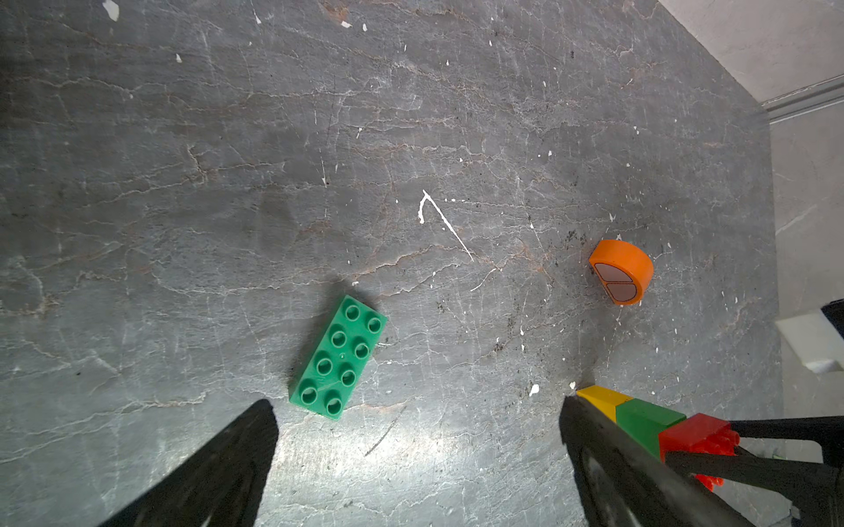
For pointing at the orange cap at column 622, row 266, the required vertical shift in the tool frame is down.
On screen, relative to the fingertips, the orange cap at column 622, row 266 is higher.
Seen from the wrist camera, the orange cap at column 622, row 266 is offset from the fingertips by 20.0 centimetres to the right.
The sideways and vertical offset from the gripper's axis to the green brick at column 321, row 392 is 5.8 centimetres to the left and 5.8 centimetres down.
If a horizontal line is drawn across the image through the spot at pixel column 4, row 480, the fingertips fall above it.
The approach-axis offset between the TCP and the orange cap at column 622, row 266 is 19.4 centimetres.
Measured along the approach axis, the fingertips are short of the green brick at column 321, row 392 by 5.7 centimetres.
